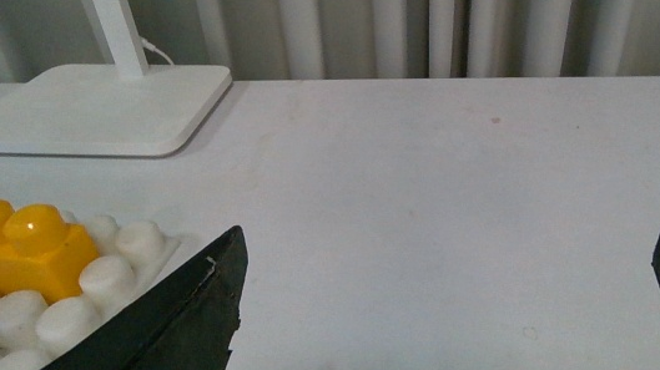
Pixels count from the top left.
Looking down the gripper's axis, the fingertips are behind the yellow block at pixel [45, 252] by 12.8 cm.
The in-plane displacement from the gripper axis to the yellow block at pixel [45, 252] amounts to 20.8 cm left and 12.9 cm down.
